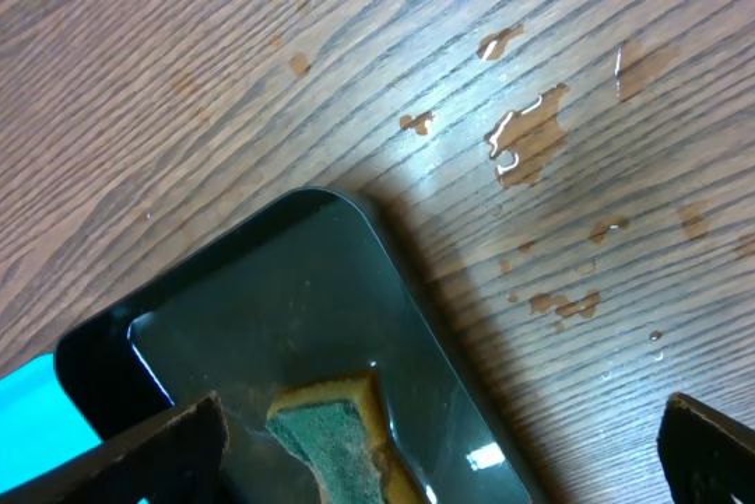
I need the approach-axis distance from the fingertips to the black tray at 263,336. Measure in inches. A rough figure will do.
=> 5 inches.
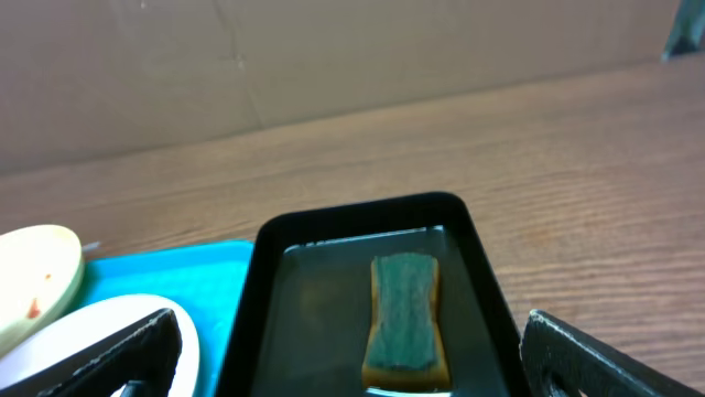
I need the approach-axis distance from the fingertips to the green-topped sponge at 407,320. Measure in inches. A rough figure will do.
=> 4 inches.
